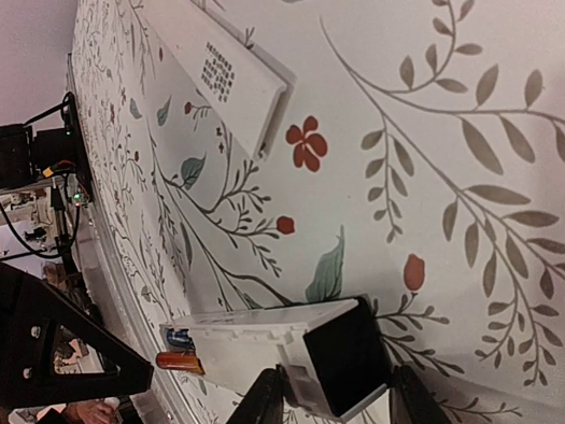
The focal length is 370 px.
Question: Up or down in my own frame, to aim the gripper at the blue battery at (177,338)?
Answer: down

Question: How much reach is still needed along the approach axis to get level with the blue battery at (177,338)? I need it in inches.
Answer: 2.3in

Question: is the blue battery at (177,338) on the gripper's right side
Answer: nope

